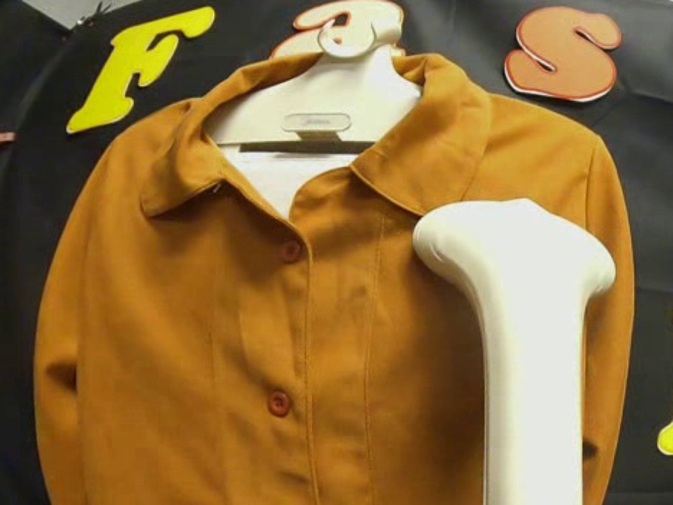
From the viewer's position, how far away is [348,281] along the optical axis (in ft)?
0.885

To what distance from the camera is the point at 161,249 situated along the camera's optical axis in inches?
12.01

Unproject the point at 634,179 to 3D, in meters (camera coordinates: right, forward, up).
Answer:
(0.454, 0.643, 0.160)

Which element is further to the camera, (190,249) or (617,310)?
(190,249)

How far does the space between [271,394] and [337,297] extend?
74 millimetres

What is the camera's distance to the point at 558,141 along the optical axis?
0.944 ft

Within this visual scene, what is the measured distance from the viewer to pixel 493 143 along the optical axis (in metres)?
0.286

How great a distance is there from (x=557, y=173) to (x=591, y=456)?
20.4 centimetres

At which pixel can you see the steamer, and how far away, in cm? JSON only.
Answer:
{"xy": [527, 402], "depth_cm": 11.4}

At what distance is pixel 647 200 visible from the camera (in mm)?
633

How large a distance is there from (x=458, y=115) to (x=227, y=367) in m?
0.221

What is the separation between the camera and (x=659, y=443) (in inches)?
22.30

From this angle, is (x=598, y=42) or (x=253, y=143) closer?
(x=253, y=143)

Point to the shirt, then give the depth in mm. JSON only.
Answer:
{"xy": [253, 402], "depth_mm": 265}

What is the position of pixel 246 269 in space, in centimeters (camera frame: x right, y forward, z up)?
(-5.5, 28.5, -0.9)

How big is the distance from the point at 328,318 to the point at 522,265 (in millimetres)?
145

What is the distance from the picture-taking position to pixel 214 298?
0.942 feet

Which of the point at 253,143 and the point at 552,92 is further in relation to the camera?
the point at 552,92

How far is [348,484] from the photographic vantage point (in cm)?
24.0
